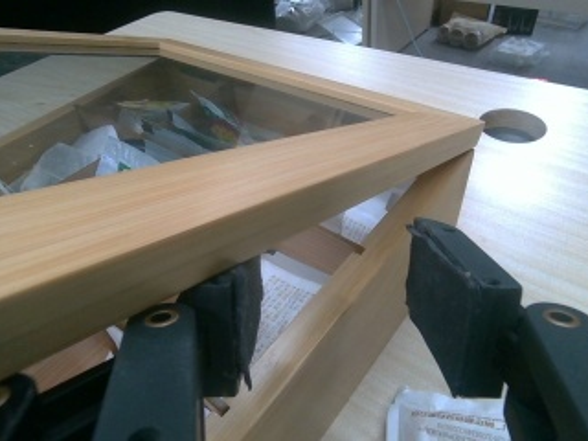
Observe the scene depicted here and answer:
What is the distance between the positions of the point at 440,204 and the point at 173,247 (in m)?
0.136

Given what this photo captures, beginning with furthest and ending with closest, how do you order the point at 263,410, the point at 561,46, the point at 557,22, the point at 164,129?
the point at 557,22
the point at 561,46
the point at 164,129
the point at 263,410

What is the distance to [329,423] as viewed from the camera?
170 mm

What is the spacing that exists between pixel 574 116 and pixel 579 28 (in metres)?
2.012

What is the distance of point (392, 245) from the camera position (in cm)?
14.4

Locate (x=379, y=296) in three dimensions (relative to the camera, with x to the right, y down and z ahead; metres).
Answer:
(0.032, 0.029, 0.151)

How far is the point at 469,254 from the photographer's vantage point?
0.260 ft

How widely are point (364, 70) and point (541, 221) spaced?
236mm

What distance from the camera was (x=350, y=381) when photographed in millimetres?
168

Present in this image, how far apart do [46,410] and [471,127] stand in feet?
0.577

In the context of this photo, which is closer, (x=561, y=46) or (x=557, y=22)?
(x=561, y=46)

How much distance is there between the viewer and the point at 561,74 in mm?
1549

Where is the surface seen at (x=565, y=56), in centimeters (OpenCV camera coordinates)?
(113.5, -68.9, 164.5)

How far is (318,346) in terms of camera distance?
0.403ft

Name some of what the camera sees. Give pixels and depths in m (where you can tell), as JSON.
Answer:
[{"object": "glass-paned wooden lid", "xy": [186, 212]}, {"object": "white paper packet", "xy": [447, 418], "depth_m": 0.156}]

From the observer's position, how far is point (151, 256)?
0.206 feet

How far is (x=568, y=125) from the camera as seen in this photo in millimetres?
306
